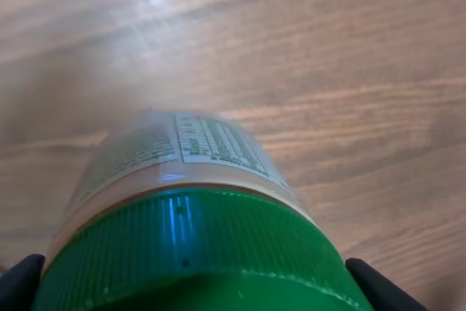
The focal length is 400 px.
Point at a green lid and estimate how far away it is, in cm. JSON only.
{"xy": [201, 275], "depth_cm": 6.1}
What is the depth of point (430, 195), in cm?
43.6
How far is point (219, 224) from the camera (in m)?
0.07
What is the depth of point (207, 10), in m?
0.35
